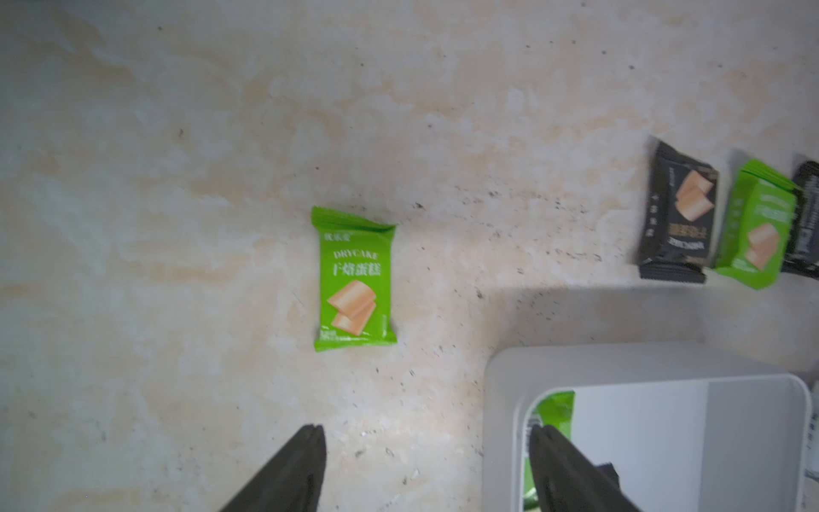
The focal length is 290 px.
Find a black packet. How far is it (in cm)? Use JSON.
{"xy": [675, 242], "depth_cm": 19.8}
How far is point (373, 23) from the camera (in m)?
0.18
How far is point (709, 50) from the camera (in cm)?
20.9
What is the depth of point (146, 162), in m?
0.17
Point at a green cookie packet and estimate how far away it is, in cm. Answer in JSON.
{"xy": [356, 240], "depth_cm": 17.7}
